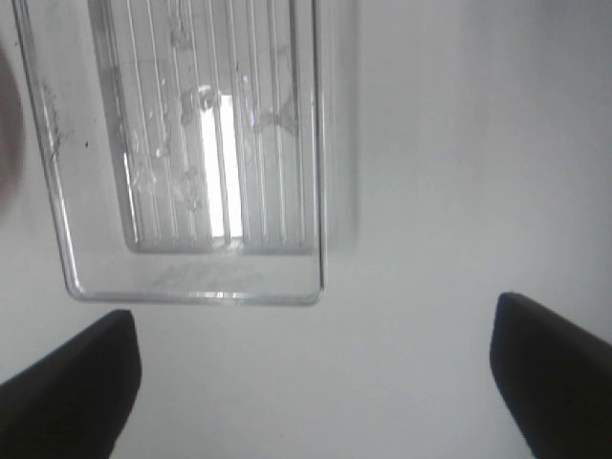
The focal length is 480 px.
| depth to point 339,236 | 28.4 centimetres. |
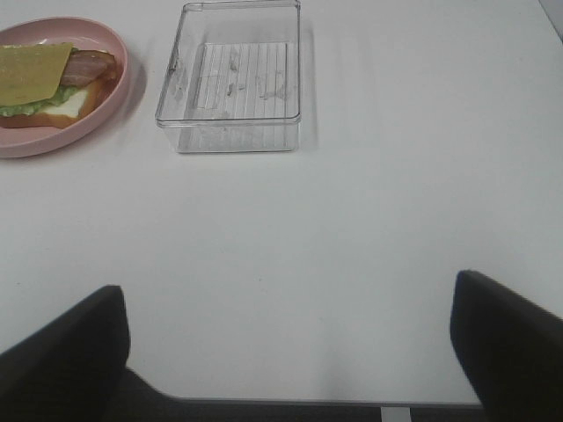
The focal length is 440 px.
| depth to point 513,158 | 41.1 centimetres. |
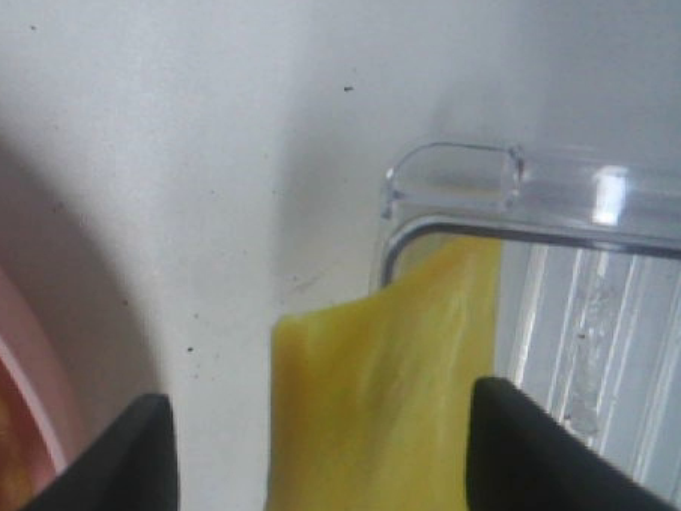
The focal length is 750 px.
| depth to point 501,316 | 18.2 centimetres. |
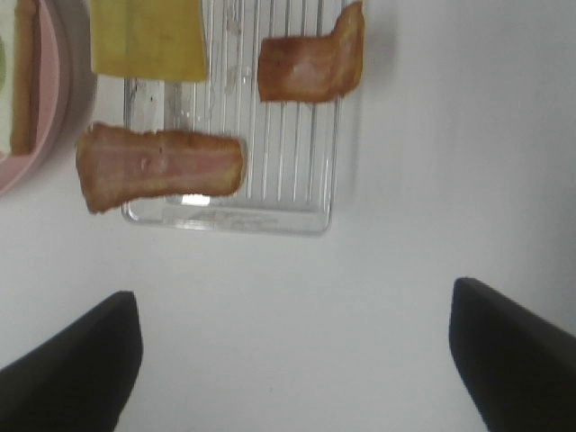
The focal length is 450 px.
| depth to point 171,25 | 29.0 centimetres. |
